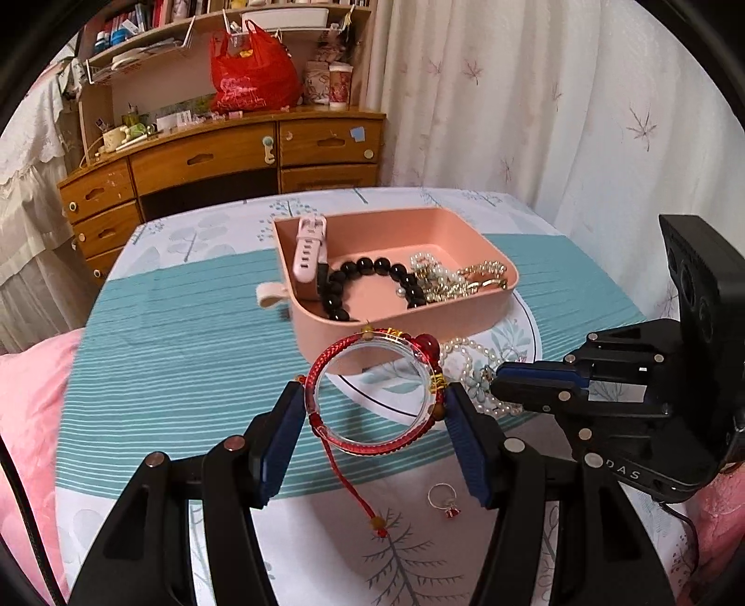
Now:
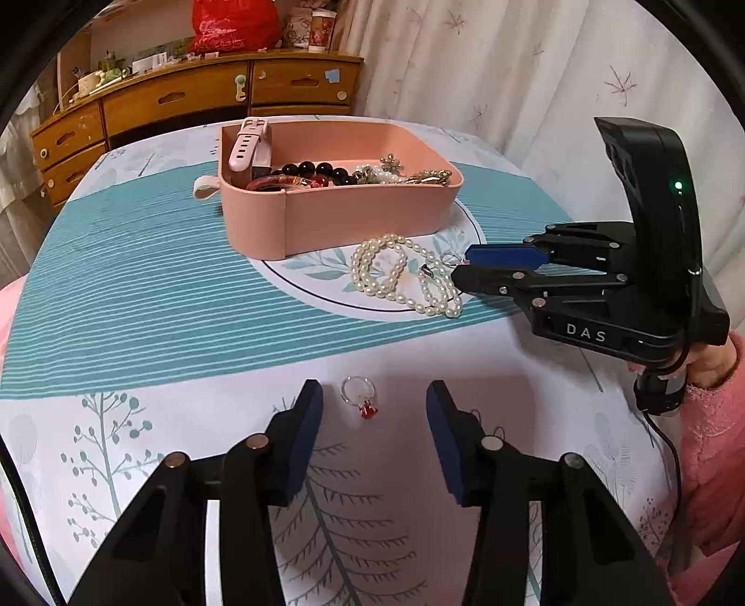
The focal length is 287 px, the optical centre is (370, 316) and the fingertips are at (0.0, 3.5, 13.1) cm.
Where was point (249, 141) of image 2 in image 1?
[311, 248]
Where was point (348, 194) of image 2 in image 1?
[418, 314]
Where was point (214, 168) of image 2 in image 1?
[269, 263]
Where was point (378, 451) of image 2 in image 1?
[460, 542]
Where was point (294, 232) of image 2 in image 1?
[370, 351]
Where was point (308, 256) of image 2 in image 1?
[383, 368]
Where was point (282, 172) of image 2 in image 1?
[342, 271]
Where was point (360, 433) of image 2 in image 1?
[446, 531]
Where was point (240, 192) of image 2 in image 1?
[317, 321]
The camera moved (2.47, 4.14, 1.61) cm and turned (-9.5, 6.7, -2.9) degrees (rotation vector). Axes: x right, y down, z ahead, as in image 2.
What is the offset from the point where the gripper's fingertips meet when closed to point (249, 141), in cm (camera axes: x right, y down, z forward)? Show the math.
Match in image 1: (311, 248)
Lens distortion: too large to triangulate
Depth ≈ 16.1 cm
Right of the camera ≈ -8.5 cm
Down from the camera ≈ -12.2 cm
Offset = (right, down, depth) − fingertips = (-8.5, -12.2, 16.1) − (0.0, 3.5, 13.1) = (-8.5, -15.7, 3.0) cm
Would closing now pinch that exact spot? no
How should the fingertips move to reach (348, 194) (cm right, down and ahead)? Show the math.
Match in image 1: (418, 314)
Lens distortion: too large to triangulate
Depth ≈ 15.3 cm
Right of the camera ≈ -1.3 cm
Down from the camera ≈ -7.0 cm
Offset = (right, down, depth) − fingertips = (-1.3, -7.0, 15.3) − (0.0, 3.5, 13.1) = (-1.3, -10.5, 2.2) cm
Would closing now pinch that exact spot? no
